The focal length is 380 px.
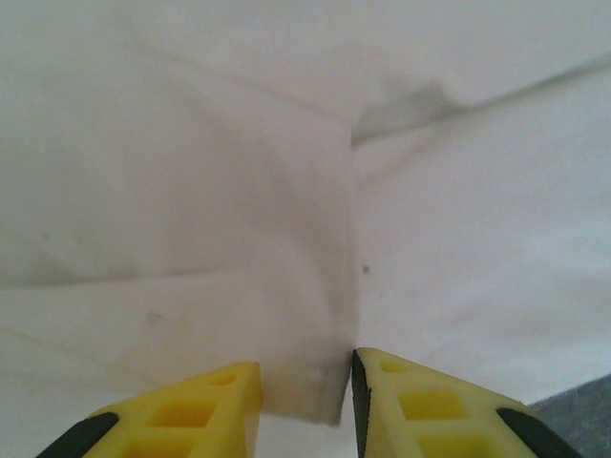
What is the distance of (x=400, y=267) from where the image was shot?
129mm

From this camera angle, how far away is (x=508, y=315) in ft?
0.451

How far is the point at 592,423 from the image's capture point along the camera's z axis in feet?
0.498

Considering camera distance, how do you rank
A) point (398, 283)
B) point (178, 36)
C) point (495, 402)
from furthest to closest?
point (398, 283)
point (178, 36)
point (495, 402)

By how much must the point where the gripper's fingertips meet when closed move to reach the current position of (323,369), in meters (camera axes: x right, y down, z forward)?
(0.006, 0.011, 0.028)

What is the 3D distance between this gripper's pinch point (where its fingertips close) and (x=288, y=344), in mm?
25

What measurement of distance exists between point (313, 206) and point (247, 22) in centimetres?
5.8

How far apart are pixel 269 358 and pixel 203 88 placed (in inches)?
3.35

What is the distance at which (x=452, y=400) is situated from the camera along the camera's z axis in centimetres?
6.8

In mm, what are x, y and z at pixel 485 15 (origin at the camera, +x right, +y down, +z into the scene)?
(56, -64, 112)

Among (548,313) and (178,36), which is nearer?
(178,36)

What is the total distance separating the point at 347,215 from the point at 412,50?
0.183 ft

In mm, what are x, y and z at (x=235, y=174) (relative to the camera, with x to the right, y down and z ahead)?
(-20, -17, 113)

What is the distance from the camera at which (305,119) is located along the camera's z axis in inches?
4.48

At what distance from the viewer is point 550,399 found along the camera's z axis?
147mm

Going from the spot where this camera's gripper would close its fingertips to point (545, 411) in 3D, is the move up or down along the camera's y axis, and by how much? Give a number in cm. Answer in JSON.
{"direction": "down", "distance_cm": 3.7}

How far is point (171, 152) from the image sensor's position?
0.365ft

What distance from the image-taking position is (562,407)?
0.148 meters

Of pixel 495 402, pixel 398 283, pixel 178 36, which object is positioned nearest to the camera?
pixel 495 402

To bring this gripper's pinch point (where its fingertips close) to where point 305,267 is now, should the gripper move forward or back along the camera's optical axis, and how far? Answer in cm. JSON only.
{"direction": "forward", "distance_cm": 2.4}

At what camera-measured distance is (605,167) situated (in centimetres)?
13.4

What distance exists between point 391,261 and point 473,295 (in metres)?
0.034

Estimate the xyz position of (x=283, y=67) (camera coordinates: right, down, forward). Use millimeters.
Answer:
(-5, -49, 114)

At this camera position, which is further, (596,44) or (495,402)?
(596,44)

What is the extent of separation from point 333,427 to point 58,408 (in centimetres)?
9.0

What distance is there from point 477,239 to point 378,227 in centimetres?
3.7

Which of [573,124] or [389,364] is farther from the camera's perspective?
[573,124]
